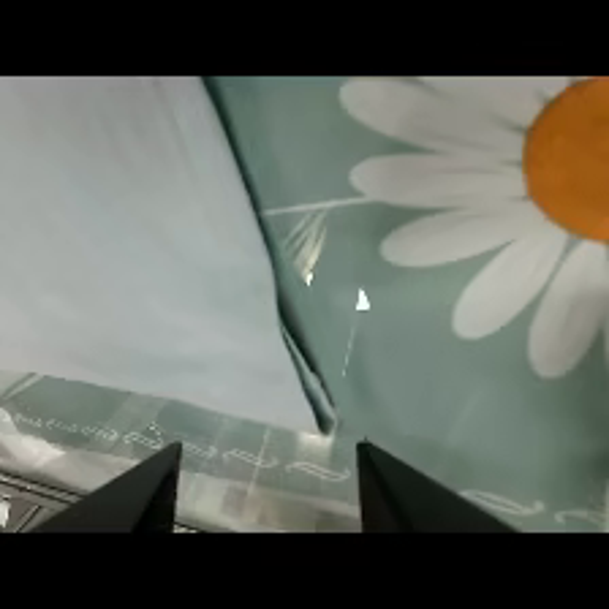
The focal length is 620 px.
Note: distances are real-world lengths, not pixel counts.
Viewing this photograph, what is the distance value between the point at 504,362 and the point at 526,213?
46 mm

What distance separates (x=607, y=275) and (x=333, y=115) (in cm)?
7.6

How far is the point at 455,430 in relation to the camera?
8.11 inches

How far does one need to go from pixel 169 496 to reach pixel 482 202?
115 millimetres

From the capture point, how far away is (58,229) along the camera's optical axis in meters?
0.238

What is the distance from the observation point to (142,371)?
284mm

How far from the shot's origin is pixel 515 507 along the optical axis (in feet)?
0.733

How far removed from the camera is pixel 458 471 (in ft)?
0.722

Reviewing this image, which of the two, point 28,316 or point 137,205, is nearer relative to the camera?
point 137,205

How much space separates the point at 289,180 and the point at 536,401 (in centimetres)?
9.5

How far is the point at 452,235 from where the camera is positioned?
15.9cm

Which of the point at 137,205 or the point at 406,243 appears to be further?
the point at 137,205

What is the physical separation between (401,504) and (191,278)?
108 mm

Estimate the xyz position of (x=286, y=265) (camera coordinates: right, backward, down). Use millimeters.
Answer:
(7, -194, -23)

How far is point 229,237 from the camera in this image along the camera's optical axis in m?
0.198

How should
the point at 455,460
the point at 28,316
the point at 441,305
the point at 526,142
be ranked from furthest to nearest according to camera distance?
1. the point at 28,316
2. the point at 455,460
3. the point at 441,305
4. the point at 526,142

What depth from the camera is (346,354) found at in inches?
8.10

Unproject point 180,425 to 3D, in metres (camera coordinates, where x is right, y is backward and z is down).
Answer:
(-0.041, -0.303, 0.042)

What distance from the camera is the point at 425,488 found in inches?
6.17

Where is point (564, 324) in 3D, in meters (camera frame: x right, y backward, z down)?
(0.076, -0.159, -0.004)

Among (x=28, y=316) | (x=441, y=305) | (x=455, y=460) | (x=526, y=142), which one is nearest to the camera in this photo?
(x=526, y=142)

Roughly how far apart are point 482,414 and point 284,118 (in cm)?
10.8

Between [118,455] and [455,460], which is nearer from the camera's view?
[455,460]
